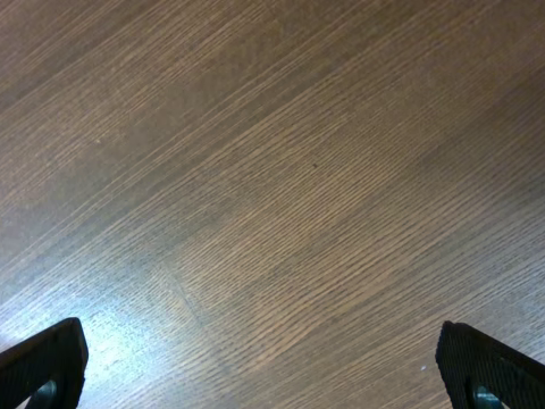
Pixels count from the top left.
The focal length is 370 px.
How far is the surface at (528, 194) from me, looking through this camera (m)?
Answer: 0.235 m
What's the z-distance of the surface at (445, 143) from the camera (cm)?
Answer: 24.3 cm
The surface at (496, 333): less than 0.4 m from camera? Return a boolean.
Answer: True
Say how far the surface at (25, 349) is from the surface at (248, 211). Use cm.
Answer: 19.3 cm
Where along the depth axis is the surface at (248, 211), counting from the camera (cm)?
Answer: 26.1 cm
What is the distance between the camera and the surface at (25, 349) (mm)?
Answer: 72 mm
